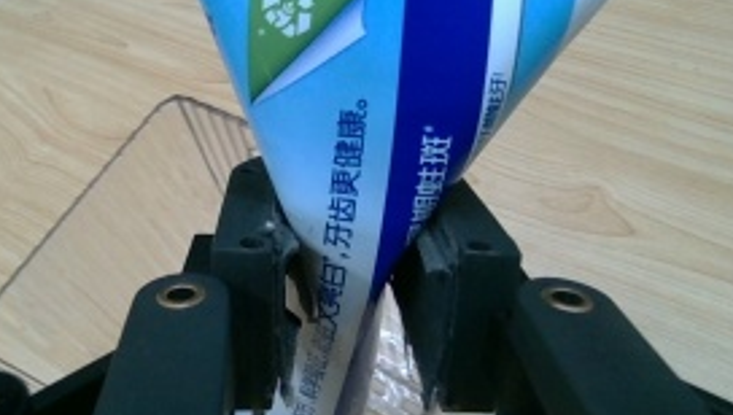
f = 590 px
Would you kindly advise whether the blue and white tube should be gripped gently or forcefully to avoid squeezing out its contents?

Gently

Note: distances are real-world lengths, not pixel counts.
Measure how far pixel (656, 136) and pixel (359, 39) are from each other. No need to be exact. Tell me briefly.

approx 25 centimeters

Looking at this photo, is the tube at (397, 66) or pixel (656, 136) farther from where the picture was taken? Answer in a sentence.

Pixel (656, 136) is further away.

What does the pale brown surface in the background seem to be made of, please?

Wood

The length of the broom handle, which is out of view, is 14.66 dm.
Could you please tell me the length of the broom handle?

The broom handle is 14.66 dm long.

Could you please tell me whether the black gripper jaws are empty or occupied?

Occupied

